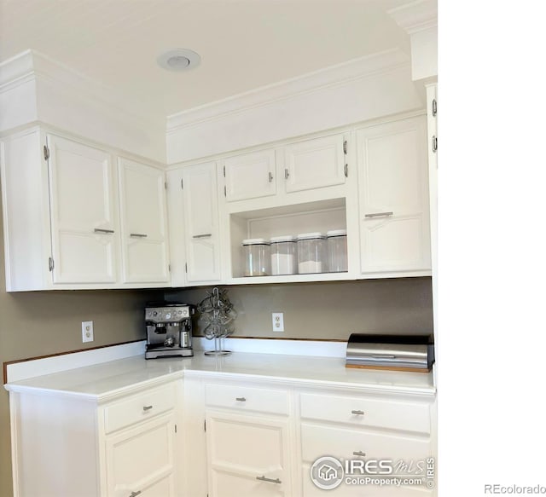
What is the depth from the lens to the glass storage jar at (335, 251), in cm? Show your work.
Opposite edges: (336, 230), (337, 272)
True size across the view ≈ 22.5 cm
Apparent size = sqrt((337 - 336)^2 + (272 - 230)^2) = 42 px
Focal length ≈ 430 px
Distance from the camera = focal length * true size / apparent size = 430 * 22.5 / 42 = 230.4 cm
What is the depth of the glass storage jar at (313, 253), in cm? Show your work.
Opposite edges: (311, 232), (311, 273)
True size across the view ≈ 22.2 cm
Apparent size = 273 - 232 = 41 px
Distance from the camera = focal length * true size / apparent size = 430 * 22.2 / 41 = 232.8 cm
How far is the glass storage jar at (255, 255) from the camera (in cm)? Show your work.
Opposite edges: (255, 238), (255, 276)
True size across the view ≈ 22.3 cm
Apparent size = 276 - 238 = 38 px
Distance from the camera = focal length * true size / apparent size = 430 * 22.3 / 38 = 252.3 cm
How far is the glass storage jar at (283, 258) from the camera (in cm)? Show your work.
Opposite edges: (283, 236), (284, 275)
True size across the view ≈ 21.9 cm
Apparent size = sqrt((284 - 283)^2 + (275 - 236)^2) = 39 px
Distance from the camera = focal length * true size / apparent size = 430 * 21.9 / 39 = 241.5 cm
